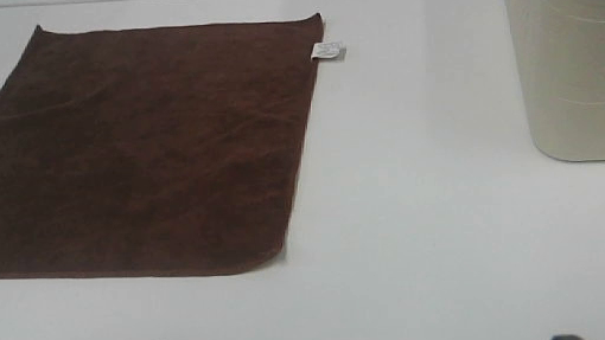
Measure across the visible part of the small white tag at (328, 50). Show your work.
Actual size ≈ 3.0 cm
Edge pixels: (312, 50), (343, 50)
Size in pixels = 343 - 312 = 31 px
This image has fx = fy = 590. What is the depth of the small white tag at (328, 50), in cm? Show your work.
Depth = focal length · actual size / size in pixels = 590 · 3.0 / 31 = 57.1 cm
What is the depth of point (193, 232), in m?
0.456
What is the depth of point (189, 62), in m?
0.584
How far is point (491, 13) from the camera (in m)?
0.607
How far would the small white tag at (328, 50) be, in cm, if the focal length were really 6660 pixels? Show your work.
Depth = focal length · actual size / size in pixels = 6660 · 3.0 / 31 = 644.5 cm
